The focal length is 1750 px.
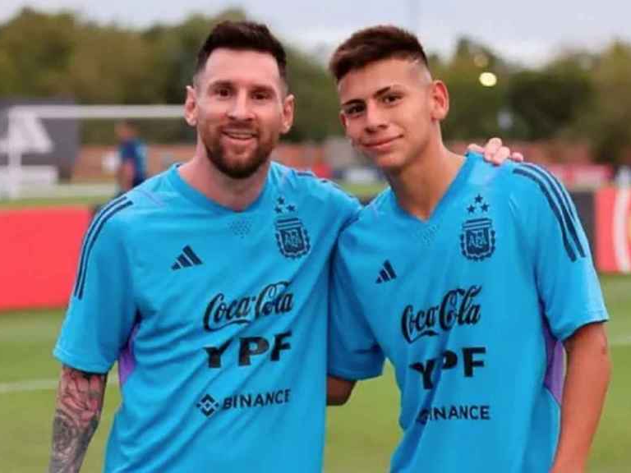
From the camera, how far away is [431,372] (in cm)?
455

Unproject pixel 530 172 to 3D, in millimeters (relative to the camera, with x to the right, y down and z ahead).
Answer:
(554, -166, 4513)

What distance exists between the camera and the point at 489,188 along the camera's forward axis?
14.9 feet

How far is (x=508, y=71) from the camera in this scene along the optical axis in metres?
74.2

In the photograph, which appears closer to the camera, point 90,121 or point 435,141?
point 435,141

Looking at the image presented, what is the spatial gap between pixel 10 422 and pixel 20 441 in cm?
80

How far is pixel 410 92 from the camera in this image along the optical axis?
4605 millimetres

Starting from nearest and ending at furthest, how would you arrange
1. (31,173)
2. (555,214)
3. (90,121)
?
(555,214) → (31,173) → (90,121)

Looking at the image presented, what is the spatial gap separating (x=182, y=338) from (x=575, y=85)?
73.7 m

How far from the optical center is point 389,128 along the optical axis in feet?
14.9

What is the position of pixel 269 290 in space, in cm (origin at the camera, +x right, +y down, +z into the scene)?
(-12, 14, 471)

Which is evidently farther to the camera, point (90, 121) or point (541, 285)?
point (90, 121)

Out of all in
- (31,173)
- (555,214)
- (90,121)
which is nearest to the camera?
(555,214)

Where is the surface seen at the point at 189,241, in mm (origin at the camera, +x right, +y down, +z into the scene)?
(-337, 12, 4695)

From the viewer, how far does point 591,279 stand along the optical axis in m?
4.44

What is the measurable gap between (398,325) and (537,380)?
407 millimetres

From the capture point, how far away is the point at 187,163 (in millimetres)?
4848

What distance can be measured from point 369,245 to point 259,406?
52 cm

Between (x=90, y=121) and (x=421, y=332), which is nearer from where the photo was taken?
(x=421, y=332)

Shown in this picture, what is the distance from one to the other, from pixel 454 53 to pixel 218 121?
217 feet

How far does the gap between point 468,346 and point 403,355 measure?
22 centimetres

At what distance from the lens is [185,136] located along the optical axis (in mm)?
74314

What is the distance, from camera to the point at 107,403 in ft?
41.0
